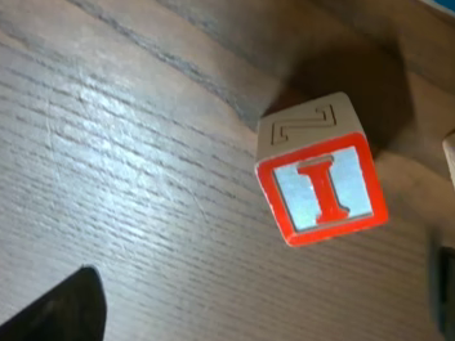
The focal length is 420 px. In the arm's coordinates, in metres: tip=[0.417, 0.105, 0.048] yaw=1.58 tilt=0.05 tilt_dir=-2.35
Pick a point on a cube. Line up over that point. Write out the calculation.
Cube: at (315, 160)
Where the gripper would land: (260, 177)
Offset right in the picture ≈ 0.015 m
Offset up in the picture ≈ 0.022 m
Picture right, in the arm's axes = (cos(yaw), sin(yaw)) = (cos(1.58), sin(1.58)) = (-0.009, 1.000)
Picture up, in the arm's axes = (-sin(yaw), cos(yaw)) = (-1.000, -0.009)
Move = offset right × picture right + offset up × picture up = 0.015 × (-0.009, 1.000) + 0.022 × (-1.000, -0.009) = (-0.022, 0.015) m
Target = tip + move = (0.417, 0.105) + (-0.022, 0.015) = (0.395, 0.120) m
Distance to move = √((-0.022)² + 0.015²) = 0.027 m
Lined up before moving (within 0.02 m)? 0.027 ≥ 0.02, so no
